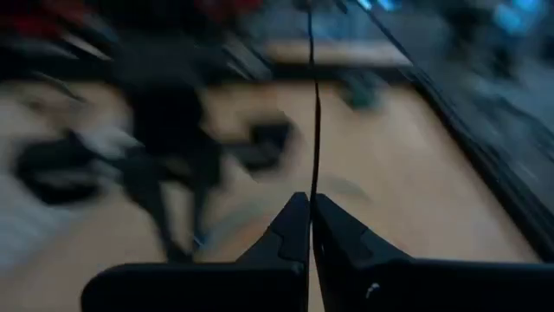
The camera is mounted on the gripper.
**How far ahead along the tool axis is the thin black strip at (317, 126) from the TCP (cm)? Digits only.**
32.3

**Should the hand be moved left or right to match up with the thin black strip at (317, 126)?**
right

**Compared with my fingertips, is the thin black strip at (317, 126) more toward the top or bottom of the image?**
top

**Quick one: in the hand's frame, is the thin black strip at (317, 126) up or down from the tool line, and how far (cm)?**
down 5.3

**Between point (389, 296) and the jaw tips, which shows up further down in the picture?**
point (389, 296)

